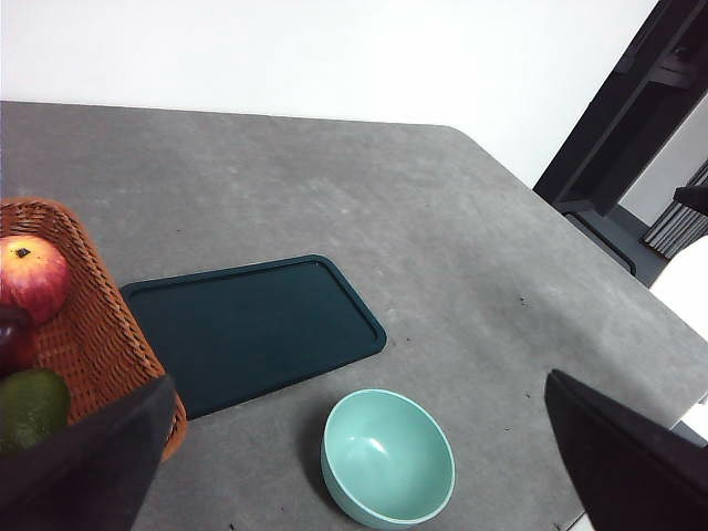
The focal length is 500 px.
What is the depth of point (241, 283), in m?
0.58
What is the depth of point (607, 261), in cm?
101.2
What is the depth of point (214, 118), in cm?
83.8
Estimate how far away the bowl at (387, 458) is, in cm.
45.1
